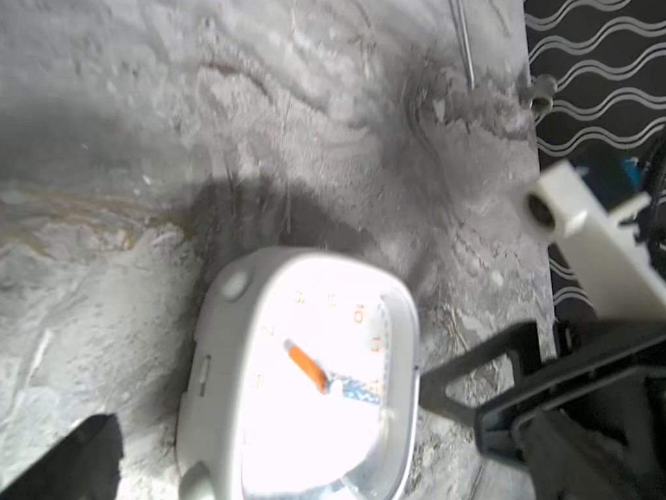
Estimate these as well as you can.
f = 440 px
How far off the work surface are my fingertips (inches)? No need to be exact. The tips are 3 inches up.
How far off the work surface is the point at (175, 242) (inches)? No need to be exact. Its height is 0 inches.
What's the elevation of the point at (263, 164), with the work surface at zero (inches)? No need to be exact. It's 0 inches up.
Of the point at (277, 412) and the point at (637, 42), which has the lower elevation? It's the point at (277, 412).
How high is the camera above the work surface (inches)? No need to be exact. It's 6 inches up.
